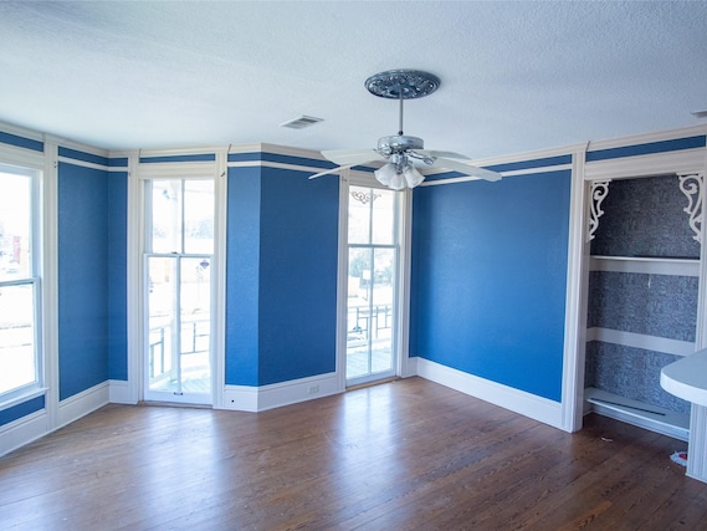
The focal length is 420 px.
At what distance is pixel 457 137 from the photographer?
363 centimetres

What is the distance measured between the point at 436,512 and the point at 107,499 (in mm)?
2157

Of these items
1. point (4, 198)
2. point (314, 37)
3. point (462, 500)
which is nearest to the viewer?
point (314, 37)

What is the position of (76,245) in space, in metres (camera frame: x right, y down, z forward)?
(-2.66, -0.19, 4.10)

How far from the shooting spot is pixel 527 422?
407 centimetres

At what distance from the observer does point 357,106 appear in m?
2.85

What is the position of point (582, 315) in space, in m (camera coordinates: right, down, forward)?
(2.11, 0.46, 3.80)

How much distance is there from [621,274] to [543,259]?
0.91 metres

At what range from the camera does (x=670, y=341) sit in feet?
12.6

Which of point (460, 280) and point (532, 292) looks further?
point (460, 280)

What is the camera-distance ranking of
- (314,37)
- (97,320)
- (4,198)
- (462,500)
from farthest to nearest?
(97,320) → (4,198) → (462,500) → (314,37)

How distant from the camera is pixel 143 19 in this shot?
1.83 metres

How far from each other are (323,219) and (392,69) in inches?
97.0

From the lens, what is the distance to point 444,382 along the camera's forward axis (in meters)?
5.11

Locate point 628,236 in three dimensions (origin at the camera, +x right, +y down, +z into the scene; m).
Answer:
(2.80, -0.29, 4.19)

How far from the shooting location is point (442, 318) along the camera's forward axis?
514 centimetres

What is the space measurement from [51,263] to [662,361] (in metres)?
5.77

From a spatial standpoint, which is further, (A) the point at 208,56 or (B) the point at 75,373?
(B) the point at 75,373

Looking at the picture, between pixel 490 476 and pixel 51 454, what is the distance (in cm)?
344

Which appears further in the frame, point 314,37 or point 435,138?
point 435,138

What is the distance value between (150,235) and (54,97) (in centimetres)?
182

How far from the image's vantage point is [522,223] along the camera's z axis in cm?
424

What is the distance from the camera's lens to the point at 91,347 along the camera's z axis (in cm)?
430
